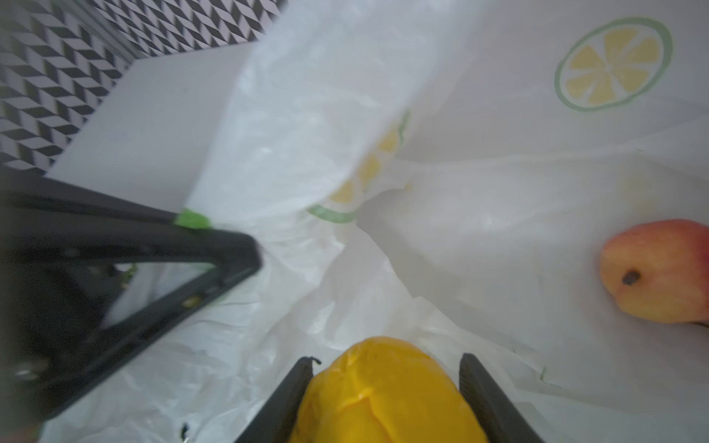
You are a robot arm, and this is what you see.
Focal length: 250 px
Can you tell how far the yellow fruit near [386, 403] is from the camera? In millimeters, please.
roughly 66 millimeters
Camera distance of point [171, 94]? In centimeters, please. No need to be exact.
roughly 41 centimeters
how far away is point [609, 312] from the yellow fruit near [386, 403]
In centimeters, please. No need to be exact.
roughly 17 centimeters
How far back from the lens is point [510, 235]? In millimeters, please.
roughly 187 millimeters
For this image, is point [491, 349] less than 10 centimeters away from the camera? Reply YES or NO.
NO
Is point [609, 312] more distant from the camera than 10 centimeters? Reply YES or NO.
YES
